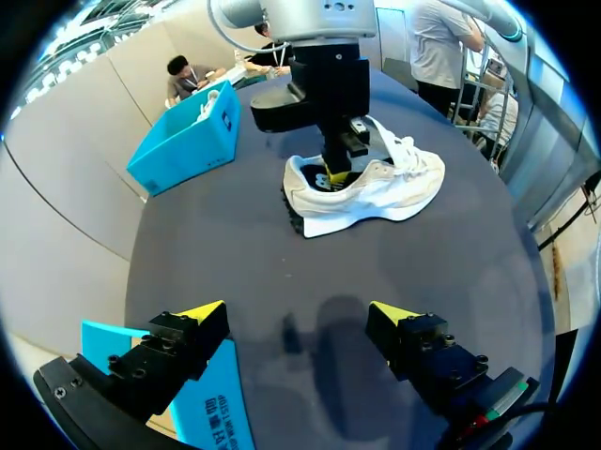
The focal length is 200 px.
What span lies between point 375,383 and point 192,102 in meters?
0.938

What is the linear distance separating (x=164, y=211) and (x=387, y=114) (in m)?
0.665

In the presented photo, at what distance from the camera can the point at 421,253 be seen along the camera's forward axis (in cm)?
26.3

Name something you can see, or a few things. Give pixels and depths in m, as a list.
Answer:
- shoe [376,187]: 0.238 m

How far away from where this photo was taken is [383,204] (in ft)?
0.876

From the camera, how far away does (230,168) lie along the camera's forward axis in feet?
1.491

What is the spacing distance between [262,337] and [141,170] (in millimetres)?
513

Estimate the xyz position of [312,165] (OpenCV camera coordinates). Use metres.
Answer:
(0.019, -0.091, 0.270)

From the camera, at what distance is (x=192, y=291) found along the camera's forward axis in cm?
31.2

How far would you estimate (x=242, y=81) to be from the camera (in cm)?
135.0

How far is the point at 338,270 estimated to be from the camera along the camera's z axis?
11.08 inches

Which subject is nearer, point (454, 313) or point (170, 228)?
point (454, 313)

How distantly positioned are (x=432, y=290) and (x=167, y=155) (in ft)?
2.004

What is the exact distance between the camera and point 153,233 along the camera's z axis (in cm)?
41.2

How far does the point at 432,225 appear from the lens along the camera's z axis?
0.913 ft

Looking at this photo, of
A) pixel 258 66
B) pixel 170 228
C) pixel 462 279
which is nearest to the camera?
pixel 462 279

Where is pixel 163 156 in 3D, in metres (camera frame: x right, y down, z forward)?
(-0.338, -0.185, 0.390)

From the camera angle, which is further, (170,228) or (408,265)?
(170,228)
